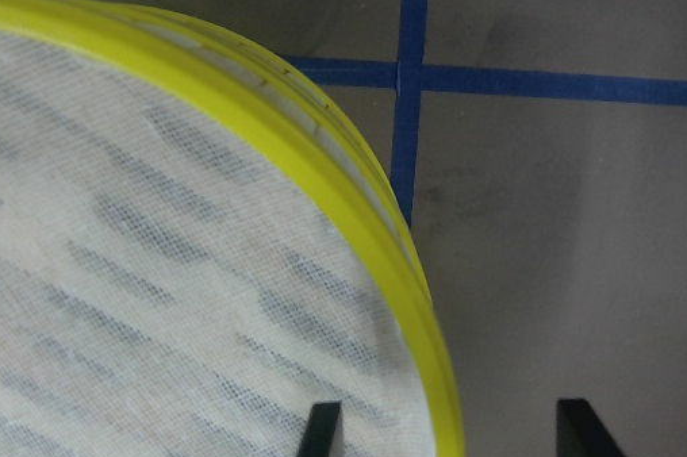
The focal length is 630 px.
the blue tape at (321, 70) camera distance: 23.9 centimeters
